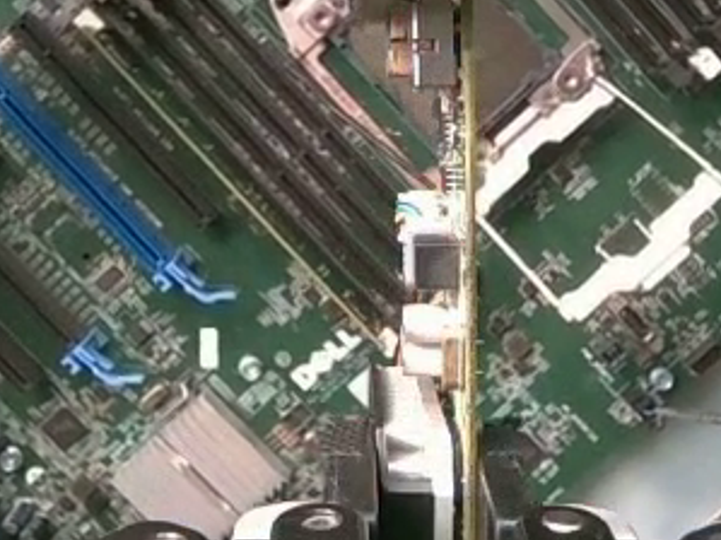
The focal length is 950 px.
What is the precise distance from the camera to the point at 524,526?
119mm

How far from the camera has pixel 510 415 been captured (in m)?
0.333

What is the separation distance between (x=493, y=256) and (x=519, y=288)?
0.047 ft

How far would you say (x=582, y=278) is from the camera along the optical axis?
324mm

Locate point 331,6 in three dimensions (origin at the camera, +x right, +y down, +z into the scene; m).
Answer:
(-0.009, -0.086, 0.302)

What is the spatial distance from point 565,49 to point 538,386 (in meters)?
0.115

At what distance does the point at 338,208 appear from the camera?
0.316 meters

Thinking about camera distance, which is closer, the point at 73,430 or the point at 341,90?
the point at 341,90

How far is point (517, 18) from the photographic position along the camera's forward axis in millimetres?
307

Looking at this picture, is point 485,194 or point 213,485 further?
point 213,485

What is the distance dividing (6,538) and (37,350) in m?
0.063

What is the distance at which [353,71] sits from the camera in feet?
1.013

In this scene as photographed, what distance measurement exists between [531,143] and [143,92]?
12.3 centimetres

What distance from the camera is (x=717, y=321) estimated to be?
33.0 centimetres

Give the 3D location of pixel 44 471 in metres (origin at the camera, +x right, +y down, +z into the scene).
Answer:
(-0.108, 0.068, 0.334)

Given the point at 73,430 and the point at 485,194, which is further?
the point at 73,430

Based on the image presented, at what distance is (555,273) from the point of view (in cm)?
32.4
